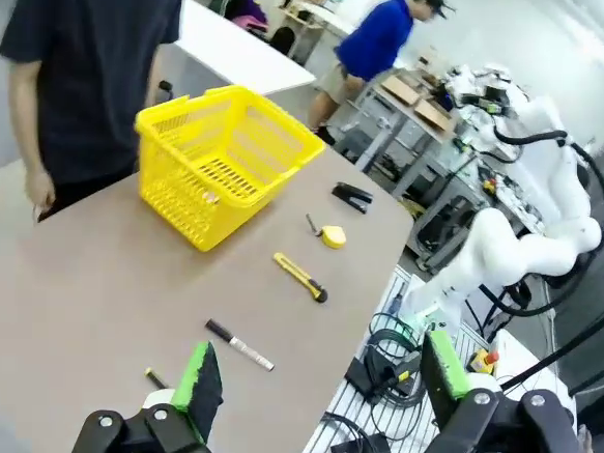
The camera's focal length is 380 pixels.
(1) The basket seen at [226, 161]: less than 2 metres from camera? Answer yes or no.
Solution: yes
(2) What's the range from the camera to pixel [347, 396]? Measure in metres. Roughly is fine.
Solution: around 0.83 metres
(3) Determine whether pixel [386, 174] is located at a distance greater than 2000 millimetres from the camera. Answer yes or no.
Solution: yes
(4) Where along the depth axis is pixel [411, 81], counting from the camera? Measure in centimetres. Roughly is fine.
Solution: around 298 centimetres
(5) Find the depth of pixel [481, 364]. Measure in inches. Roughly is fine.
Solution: around 41 inches
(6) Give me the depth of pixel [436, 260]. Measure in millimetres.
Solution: around 2668 millimetres
